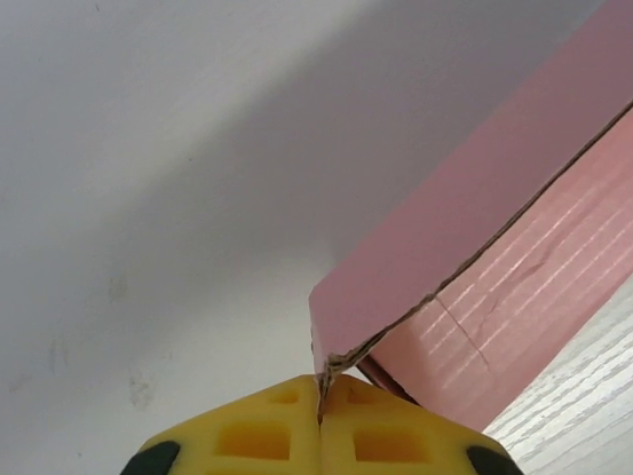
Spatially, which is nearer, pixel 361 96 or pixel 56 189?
pixel 361 96

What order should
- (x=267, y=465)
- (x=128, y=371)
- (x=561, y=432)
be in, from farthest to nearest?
1. (x=128, y=371)
2. (x=561, y=432)
3. (x=267, y=465)

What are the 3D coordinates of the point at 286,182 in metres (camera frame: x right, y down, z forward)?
(-0.014, -0.026, 0.211)

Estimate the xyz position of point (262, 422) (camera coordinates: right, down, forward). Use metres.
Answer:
(-0.009, 0.029, 0.072)

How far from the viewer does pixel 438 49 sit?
0.203 meters

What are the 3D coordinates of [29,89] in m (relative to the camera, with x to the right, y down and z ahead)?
(-0.150, -0.077, 0.232)

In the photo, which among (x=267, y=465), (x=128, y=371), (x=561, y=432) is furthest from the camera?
(x=128, y=371)

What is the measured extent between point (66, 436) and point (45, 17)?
0.215 metres

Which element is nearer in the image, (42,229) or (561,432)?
(561,432)

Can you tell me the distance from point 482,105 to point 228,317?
6.00 inches

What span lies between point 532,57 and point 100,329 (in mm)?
241

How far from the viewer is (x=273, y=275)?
211mm

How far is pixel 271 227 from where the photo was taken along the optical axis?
212 millimetres

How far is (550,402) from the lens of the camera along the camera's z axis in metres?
0.193

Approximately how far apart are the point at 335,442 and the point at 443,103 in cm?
17.3

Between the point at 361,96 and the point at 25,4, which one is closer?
the point at 361,96

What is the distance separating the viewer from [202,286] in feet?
0.708

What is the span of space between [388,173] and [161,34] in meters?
0.133

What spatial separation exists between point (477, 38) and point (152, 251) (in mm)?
183

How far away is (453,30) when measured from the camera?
203 millimetres

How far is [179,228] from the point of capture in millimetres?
218

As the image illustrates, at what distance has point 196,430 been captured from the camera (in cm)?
6.9

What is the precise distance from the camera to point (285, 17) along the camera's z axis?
21.4 cm
